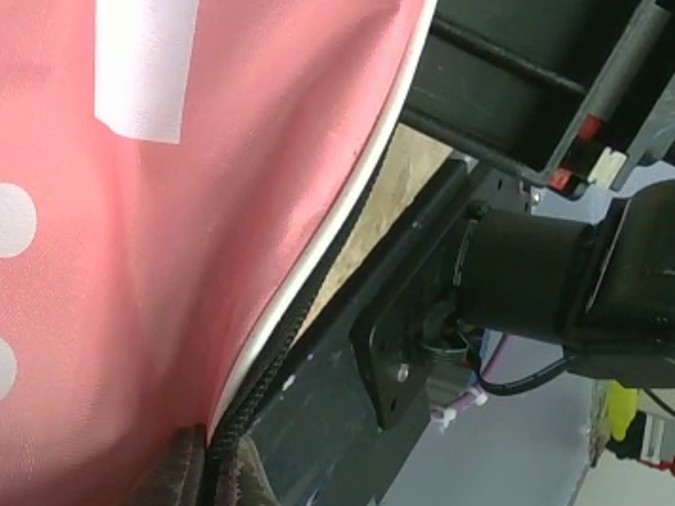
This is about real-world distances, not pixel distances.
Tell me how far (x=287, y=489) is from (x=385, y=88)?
0.696 ft

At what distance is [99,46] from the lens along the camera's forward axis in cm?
13.6

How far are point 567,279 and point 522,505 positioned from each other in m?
0.378

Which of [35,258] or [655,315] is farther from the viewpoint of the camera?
[655,315]

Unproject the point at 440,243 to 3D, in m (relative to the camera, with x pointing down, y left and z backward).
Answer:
(-0.004, -0.050, -0.378)

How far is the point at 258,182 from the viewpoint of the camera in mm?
134

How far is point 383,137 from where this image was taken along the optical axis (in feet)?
0.439

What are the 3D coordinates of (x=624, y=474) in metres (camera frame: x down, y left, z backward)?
(0.717, -0.922, -2.425)

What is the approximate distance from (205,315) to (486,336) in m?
0.360

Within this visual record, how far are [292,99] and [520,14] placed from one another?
7.7 centimetres

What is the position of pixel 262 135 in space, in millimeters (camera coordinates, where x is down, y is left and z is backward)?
(-21, 14, -136)

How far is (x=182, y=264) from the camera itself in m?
0.136

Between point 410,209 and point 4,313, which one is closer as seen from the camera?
point 4,313

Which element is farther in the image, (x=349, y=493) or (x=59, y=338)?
(x=349, y=493)

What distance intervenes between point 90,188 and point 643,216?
271 mm

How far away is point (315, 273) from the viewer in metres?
0.130

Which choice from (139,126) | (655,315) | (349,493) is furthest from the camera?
(349,493)

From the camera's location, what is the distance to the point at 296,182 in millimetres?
129

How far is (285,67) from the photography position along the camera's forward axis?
0.137m

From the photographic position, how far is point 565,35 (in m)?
0.187

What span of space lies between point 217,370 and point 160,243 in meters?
0.028

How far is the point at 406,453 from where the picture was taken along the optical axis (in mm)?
403

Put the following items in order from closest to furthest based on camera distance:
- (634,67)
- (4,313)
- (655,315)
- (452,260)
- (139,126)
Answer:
(4,313)
(139,126)
(634,67)
(655,315)
(452,260)
